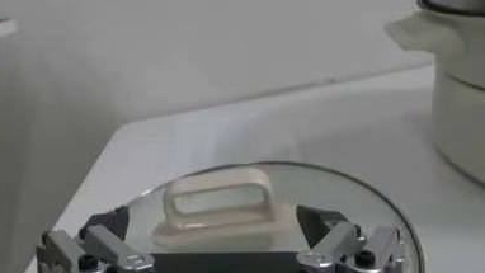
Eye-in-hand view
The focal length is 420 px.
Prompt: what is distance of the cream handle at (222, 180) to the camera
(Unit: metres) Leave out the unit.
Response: 0.321

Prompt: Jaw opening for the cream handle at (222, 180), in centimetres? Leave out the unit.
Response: 4.4

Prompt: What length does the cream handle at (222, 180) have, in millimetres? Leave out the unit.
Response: 84

